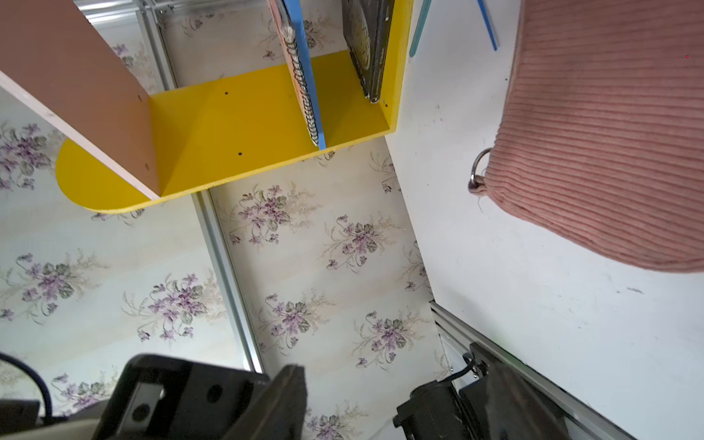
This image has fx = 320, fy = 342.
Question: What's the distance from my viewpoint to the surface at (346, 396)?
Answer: Roughly 72.9 cm.

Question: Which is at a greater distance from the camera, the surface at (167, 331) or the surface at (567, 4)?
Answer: I'd go with the surface at (167, 331).

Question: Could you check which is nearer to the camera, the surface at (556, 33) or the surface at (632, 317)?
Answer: The surface at (556, 33), I think.

